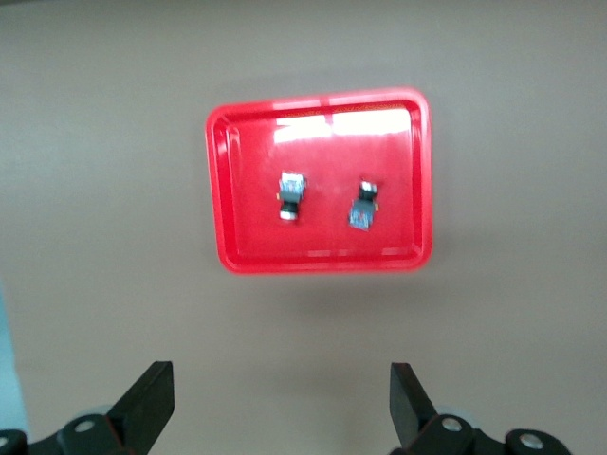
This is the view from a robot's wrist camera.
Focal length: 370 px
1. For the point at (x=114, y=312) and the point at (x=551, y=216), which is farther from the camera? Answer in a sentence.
The point at (x=114, y=312) is further away.
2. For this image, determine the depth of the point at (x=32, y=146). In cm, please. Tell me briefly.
About 63.9 cm.
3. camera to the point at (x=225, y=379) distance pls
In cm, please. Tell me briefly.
Maybe 66.0 cm.
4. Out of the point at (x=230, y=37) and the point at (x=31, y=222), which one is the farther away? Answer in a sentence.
That would be the point at (x=31, y=222).
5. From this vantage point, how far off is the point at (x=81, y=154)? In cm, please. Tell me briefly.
Around 62.8 cm.
